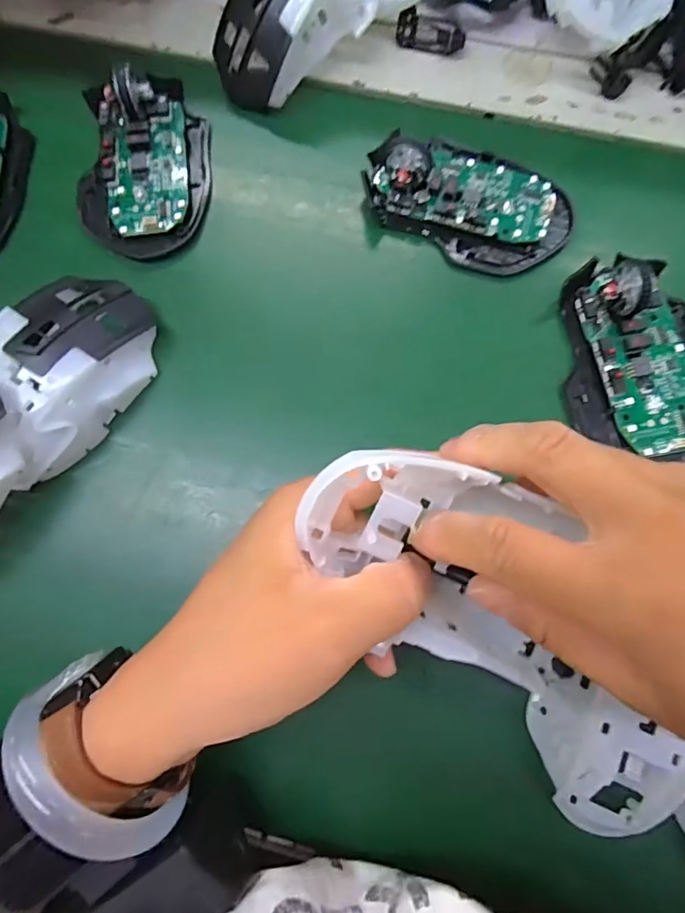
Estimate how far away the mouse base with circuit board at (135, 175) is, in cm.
27.2
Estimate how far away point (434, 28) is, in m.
0.288
